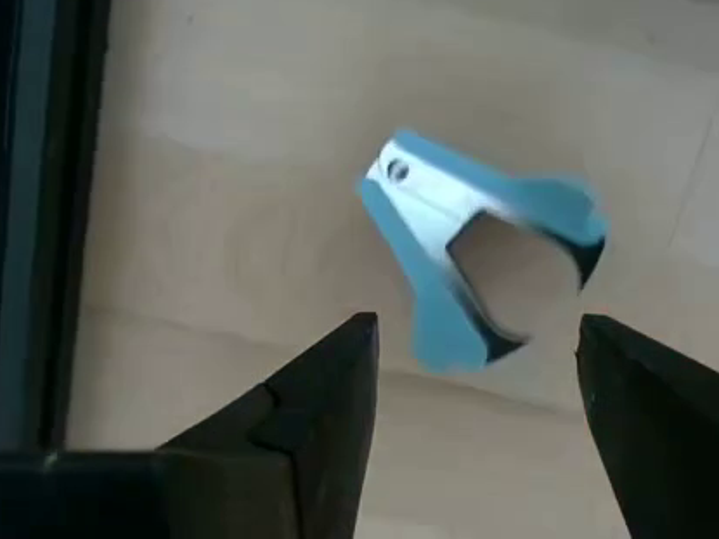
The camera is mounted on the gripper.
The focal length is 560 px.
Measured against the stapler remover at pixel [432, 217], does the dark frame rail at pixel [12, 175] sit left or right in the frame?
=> left
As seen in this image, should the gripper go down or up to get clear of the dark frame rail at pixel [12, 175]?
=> down
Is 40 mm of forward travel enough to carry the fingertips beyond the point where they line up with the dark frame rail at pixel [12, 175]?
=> Yes.
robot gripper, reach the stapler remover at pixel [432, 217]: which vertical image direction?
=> up
